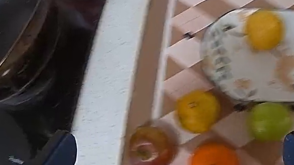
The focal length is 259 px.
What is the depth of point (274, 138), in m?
0.302
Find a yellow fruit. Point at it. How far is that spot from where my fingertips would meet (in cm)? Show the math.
Where the fingertips would meet: at (177, 124), depth ≈ 13.1 cm
Yellow fruit: at (264, 29), depth ≈ 34.7 cm
Forward = object depth - fingertip depth = 34.7 - 13.1 = 21.6 cm
Right of the fingertips ≈ 12.1 cm
Down from the fingertips ≈ -7.3 cm
Distance = √(forward² + right² + down²) = √(21.6² + 12.1² + (-7.3)²) = 25.8 cm
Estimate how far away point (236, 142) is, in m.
0.340
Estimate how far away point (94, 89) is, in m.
0.408
